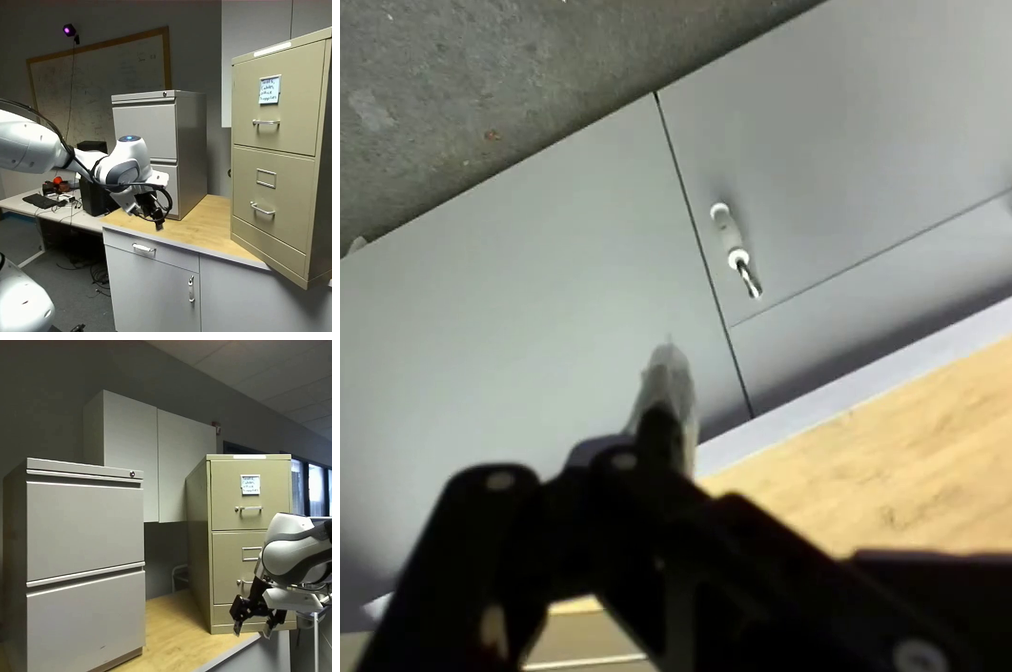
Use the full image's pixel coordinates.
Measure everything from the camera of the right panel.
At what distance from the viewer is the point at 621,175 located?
817 millimetres

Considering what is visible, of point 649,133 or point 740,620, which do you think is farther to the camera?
point 649,133

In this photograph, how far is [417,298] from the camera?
33.00 inches

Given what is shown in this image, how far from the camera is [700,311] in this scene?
57.9 cm

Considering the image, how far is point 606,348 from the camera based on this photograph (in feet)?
1.980

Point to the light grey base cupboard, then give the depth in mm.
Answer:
(523, 277), 755 mm

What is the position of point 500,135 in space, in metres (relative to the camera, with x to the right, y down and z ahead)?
(-0.265, -0.305, 1.089)

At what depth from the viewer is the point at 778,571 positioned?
0.273 ft

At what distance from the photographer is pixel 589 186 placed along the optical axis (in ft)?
2.737

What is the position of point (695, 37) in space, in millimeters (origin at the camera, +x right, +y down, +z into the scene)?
(29, -432, 1013)

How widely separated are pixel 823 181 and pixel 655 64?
0.526m

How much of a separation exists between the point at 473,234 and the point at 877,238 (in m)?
0.547

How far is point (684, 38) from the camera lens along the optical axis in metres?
1.013

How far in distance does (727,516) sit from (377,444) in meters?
0.646

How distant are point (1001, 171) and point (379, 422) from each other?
595 millimetres

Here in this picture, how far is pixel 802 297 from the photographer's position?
527 mm

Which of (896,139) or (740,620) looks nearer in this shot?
(740,620)

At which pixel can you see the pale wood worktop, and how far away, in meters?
[954,430], 0.465 meters

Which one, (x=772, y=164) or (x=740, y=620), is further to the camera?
(x=772, y=164)
